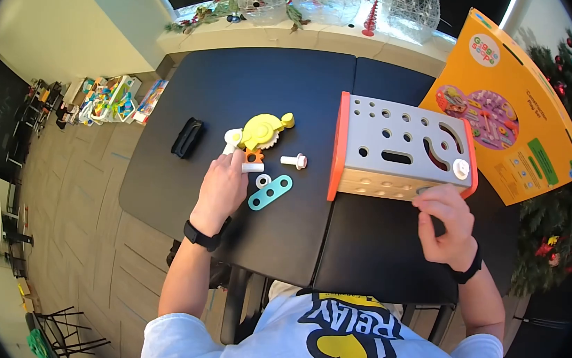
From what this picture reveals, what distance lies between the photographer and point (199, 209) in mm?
344

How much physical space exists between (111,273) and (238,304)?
1633 millimetres

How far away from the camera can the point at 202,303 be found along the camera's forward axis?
1.090 feet

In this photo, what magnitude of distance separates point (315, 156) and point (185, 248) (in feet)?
1.04

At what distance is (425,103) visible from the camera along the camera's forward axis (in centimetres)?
41.5

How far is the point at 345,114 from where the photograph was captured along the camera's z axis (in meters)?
0.30

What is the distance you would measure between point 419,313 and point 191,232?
4.213ft

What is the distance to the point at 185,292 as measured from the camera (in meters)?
0.31

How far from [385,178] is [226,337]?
0.51 meters

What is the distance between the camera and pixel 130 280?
121.9 cm

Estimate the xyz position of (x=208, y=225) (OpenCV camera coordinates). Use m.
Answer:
(-0.127, 0.077, 0.333)

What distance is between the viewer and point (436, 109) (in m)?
0.40

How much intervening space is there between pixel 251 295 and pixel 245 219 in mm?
344

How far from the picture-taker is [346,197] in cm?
42.8

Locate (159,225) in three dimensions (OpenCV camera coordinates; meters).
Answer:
(-0.336, 0.126, 0.489)

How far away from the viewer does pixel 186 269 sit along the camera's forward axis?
0.32m

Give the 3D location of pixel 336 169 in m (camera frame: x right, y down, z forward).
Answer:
(0.070, -0.012, 0.291)

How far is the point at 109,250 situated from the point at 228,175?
180.4cm
